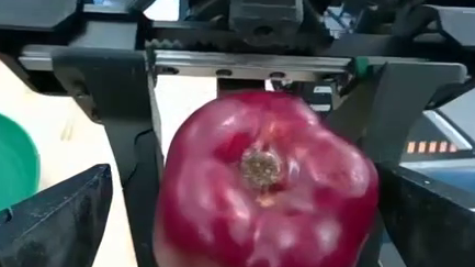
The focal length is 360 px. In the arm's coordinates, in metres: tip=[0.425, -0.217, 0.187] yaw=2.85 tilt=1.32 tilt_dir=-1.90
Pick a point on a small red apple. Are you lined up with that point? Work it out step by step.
Small red apple: at (264, 201)
Going straight down, the gripper lands at: (243, 180)
Error right in the image ≈ 0.000 m
Error up in the image ≈ -0.022 m
Image right, in the arm's axes = (cos(yaw), sin(yaw)) = (cos(2.85), sin(2.85)) = (-0.958, 0.287)
Image up, in the arm's axes = (-sin(yaw), cos(yaw)) = (-0.287, -0.958)
Move = error right × image right + error up × image up = 0.000 × (-0.958, 0.287) + (-0.022) × (-0.287, -0.958) = (0.006, 0.021) m
Target = tip + move = (0.425, -0.217) + (0.006, 0.021) = (0.431, -0.196) m
Length of the move = √(0.006² + 0.021²) = 0.022 m
Lined up (within 0.02 m)? 0.022 ≥ 0.02, so no
